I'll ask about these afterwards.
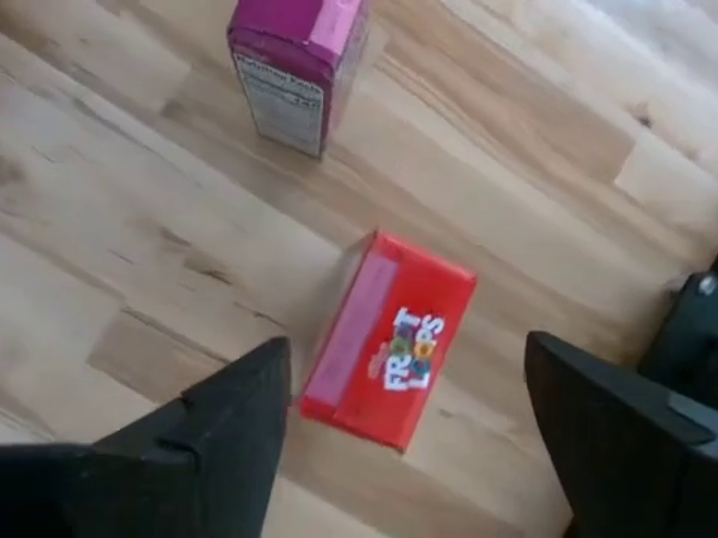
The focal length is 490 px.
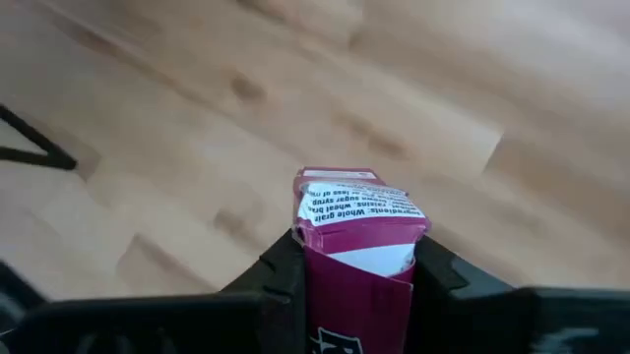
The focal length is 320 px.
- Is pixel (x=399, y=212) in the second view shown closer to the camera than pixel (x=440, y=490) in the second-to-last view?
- yes
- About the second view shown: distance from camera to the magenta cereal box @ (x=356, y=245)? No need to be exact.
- around 8cm
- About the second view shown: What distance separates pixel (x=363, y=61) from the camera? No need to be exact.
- around 27cm
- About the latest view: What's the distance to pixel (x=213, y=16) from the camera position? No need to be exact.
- around 30cm
